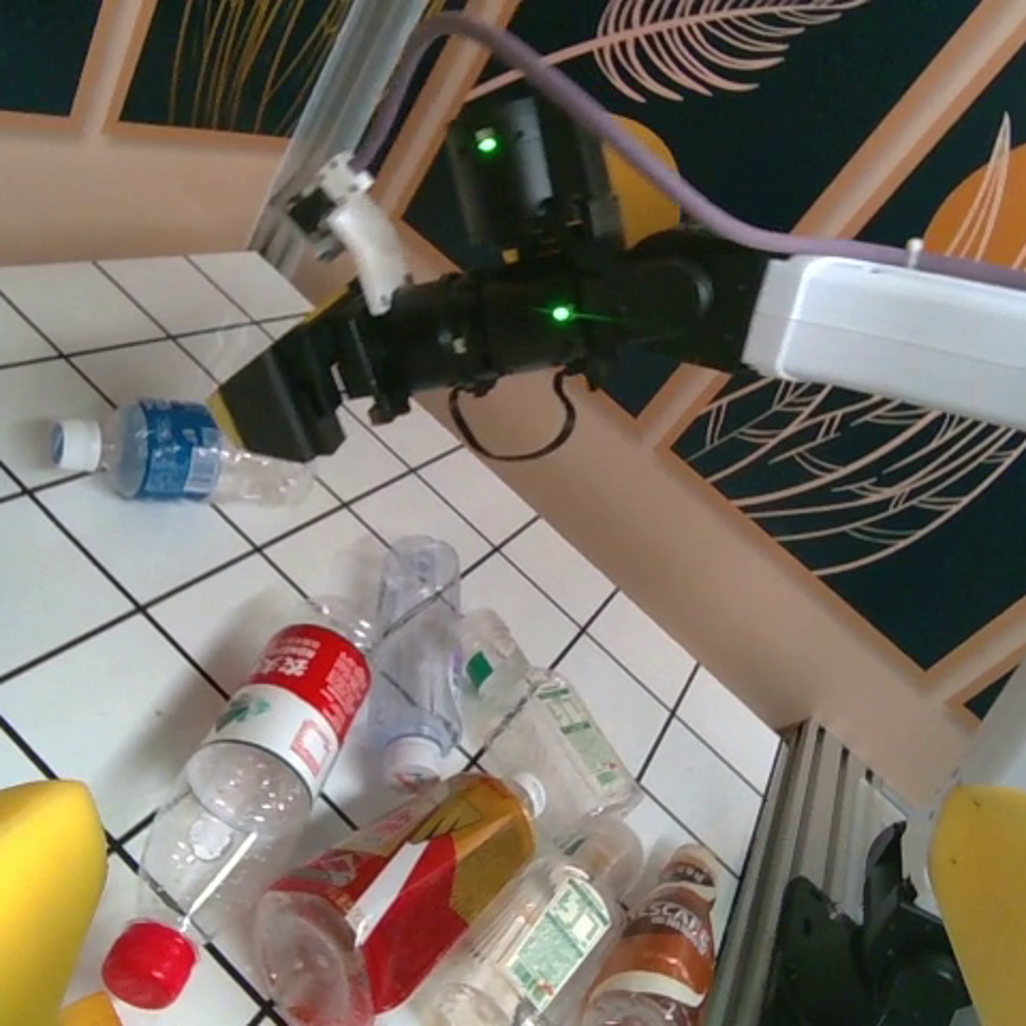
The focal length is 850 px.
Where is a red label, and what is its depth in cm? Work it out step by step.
Pixel: (306, 661)
Edges: (269, 642), (363, 702)
Size in the image = √((363 − 269)² + (702 − 642)²) = 112 px
Physical size ≈ 6.0 cm
Depth = focal length × physical size ÷ size in the image = 850 × 6.0 ÷ 112 = 45.5 cm
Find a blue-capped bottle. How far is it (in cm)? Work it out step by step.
Pixel: (159, 447)
Edges: (179, 498), (184, 402)
Size in the image = √((184 − 179)² + (498 − 402)²) = 96 px
Physical size ≈ 6.0 cm
Depth = focal length × physical size ÷ size in the image = 850 × 6.0 ÷ 96 = 53.1 cm
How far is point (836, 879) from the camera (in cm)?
66.4
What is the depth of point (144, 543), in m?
0.516
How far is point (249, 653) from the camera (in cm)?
50.3
